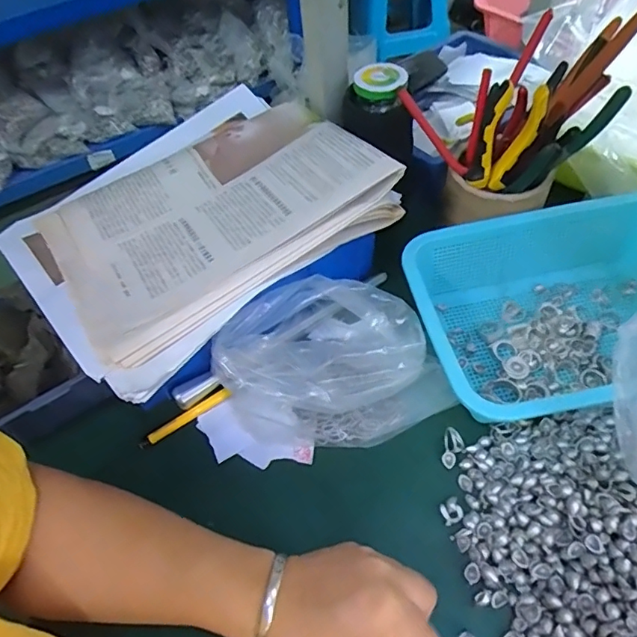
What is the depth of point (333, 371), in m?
0.400
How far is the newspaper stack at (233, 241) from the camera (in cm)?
46.1
